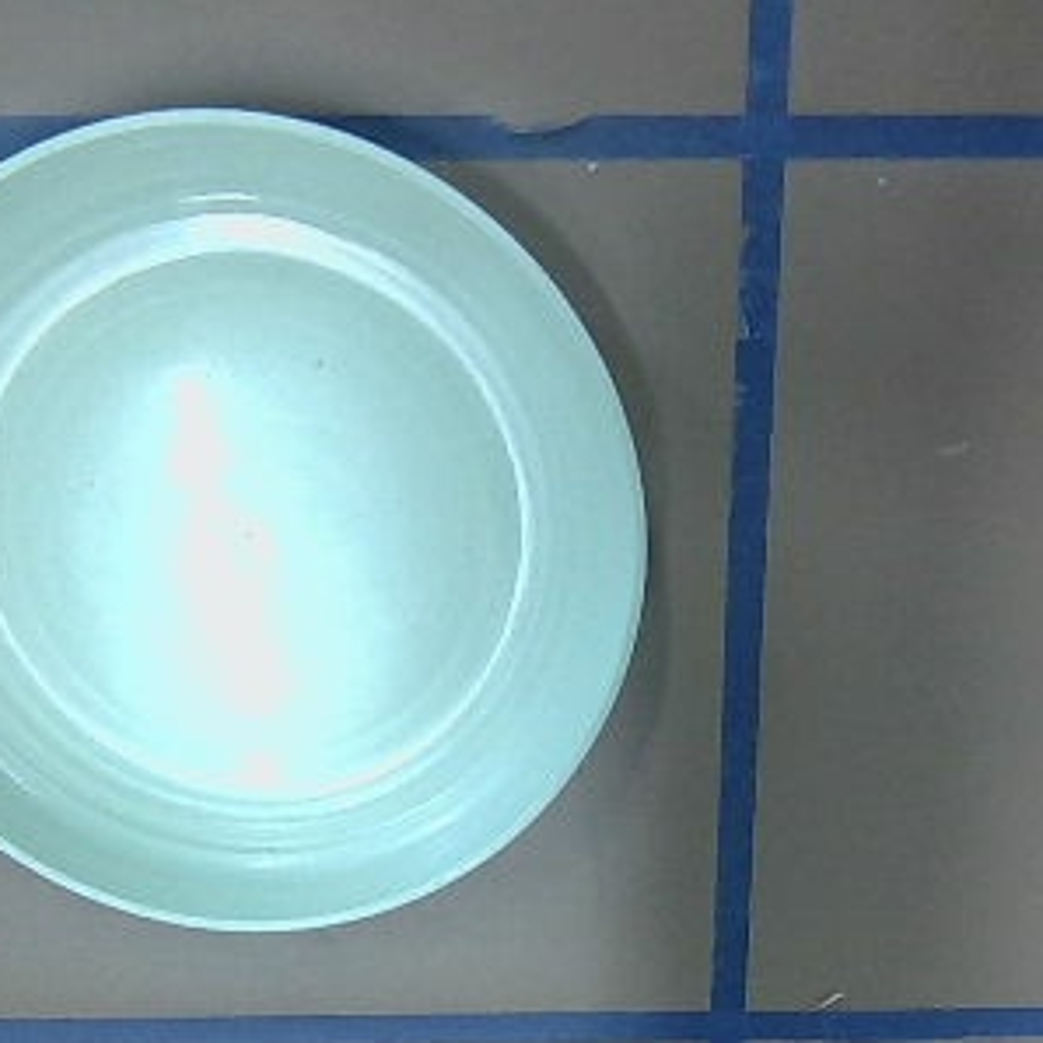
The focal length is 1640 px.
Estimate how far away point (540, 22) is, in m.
0.373
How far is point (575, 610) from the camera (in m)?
0.408
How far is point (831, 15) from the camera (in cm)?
37.4
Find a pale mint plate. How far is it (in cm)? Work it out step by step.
Location: (229, 491)
Endpoints: (229, 113), (229, 925)
Apparent span = 925 − 113 = 812 px
Physical span ≈ 19.7 cm
Depth = focal length × physical span ÷ apparent span = 1640 × 19.7 ÷ 812 = 39.8 cm
